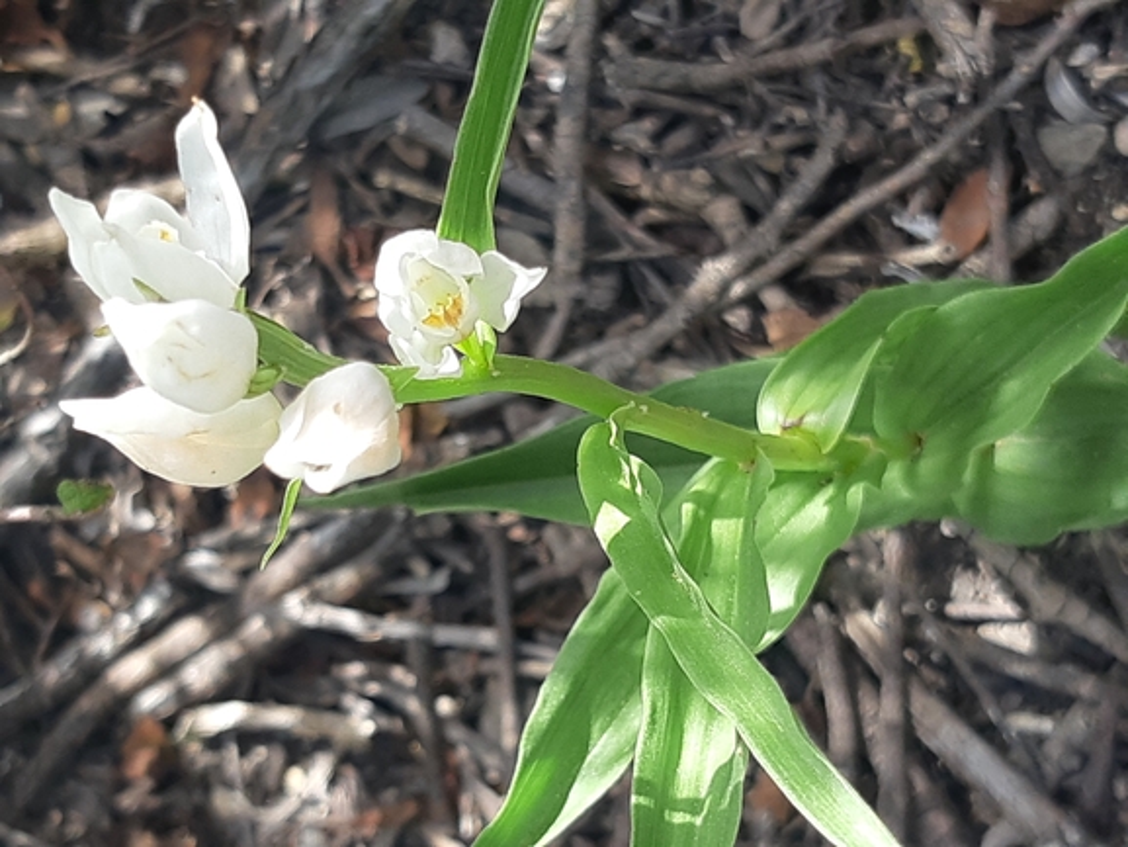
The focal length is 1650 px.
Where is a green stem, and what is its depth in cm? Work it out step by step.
Position in the image: (569, 394)
Edges: (259, 341), (839, 464)
Apparent size = √((839 − 259)² + (464 − 341)²) = 593 px
Actual size ≈ 6.3 cm
Distance = focal length × actual size / apparent size = 1650 × 6.3 / 593 = 17.5 cm
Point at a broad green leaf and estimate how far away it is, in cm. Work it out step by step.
Position in the image: (556, 458)
Edges: (305, 505), (775, 364)
Apparent size = √((775 − 305)² + (505 − 364)²) = 491 px
Actual size ≈ 6.6 cm
Distance = focal length × actual size / apparent size = 1650 × 6.6 / 491 = 22.2 cm
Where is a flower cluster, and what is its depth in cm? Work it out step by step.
Position in the image: (221, 341)
Edges: (104, 310), (491, 353)
Apparent size = √((491 − 104)² + (353 − 310)²) = 389 px
Actual size ≈ 3.7 cm
Distance = focal length × actual size / apparent size = 1650 × 3.7 / 389 = 15.7 cm
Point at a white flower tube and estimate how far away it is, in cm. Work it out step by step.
Position in the image: (182, 435)
Edges: (59, 405), (268, 446)
Apparent size = √((268 − 59)² + (446 − 405)²) = 213 px
Actual size ≈ 2.0 cm
Distance = focal length × actual size / apparent size = 1650 × 2.0 / 213 = 15.5 cm
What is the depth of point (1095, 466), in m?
0.21
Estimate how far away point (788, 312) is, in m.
0.26
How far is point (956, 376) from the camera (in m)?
0.20
